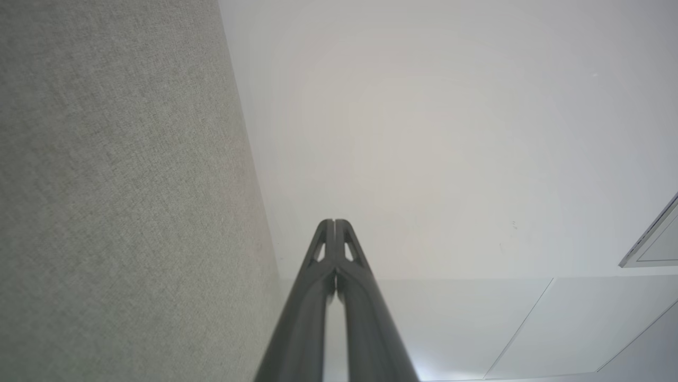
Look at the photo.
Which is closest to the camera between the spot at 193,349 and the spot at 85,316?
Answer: spot at 85,316
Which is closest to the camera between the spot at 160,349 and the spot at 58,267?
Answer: spot at 58,267
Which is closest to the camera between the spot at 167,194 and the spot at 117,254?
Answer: spot at 117,254
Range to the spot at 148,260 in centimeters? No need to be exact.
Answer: 17
